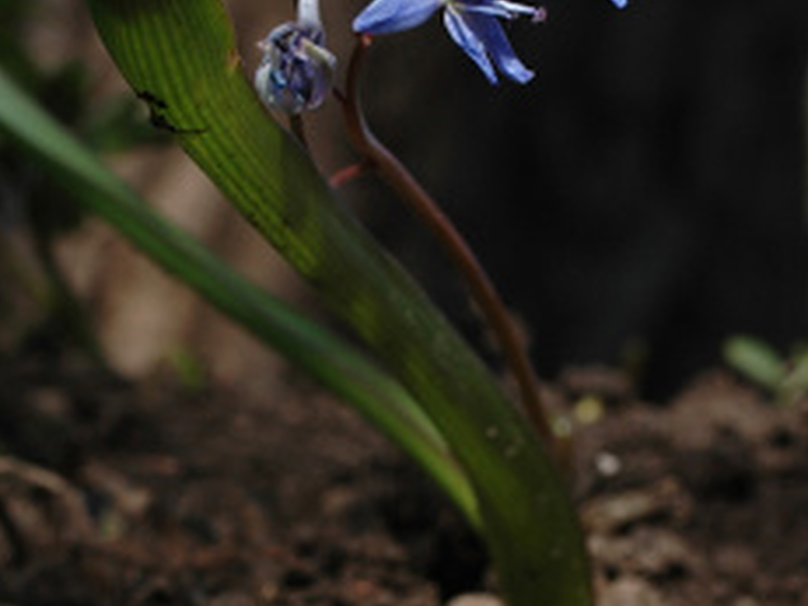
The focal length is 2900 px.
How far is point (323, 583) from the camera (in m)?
0.373
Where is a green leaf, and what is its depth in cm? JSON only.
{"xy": [355, 288], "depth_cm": 30.6}
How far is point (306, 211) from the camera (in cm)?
29.8
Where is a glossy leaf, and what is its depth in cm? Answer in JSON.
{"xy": [155, 225], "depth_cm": 35.3}
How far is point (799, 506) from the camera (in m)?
0.404
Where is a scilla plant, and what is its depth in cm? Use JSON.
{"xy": [320, 215], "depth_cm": 29.9}
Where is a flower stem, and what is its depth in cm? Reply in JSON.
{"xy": [445, 243], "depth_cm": 30.8}
